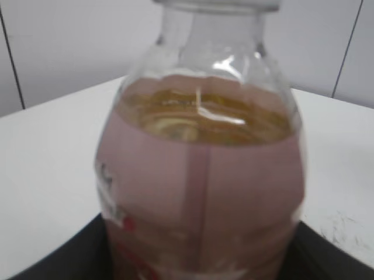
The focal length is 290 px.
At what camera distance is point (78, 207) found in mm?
252

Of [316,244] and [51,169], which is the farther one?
[51,169]

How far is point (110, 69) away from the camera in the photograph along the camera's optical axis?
56.8cm

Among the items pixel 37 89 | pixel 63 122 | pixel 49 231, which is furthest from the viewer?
pixel 37 89

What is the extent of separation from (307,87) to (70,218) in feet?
1.500

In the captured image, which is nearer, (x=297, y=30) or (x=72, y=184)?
(x=72, y=184)

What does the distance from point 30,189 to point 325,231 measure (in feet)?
0.847

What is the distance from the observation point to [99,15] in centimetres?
51.6

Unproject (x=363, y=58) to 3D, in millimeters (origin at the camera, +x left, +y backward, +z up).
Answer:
(-286, -473, 120)

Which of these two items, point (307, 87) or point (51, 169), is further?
point (307, 87)

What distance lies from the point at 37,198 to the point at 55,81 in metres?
0.301

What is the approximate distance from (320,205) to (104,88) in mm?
358

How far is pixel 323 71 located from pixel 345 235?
34.5cm

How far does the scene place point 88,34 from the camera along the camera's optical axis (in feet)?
1.682

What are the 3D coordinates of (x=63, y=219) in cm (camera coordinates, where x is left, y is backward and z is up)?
(10.3, -23.8, -7.3)

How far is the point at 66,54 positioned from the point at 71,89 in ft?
0.204

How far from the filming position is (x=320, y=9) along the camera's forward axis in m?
0.463

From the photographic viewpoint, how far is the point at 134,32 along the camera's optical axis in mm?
582

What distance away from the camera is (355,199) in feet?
0.916

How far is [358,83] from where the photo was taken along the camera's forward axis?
497mm

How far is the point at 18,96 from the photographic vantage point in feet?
1.505

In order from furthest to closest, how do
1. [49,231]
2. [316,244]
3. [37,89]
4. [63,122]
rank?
1. [37,89]
2. [63,122]
3. [49,231]
4. [316,244]

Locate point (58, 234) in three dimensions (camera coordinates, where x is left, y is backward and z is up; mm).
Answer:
(102, -226, -80)
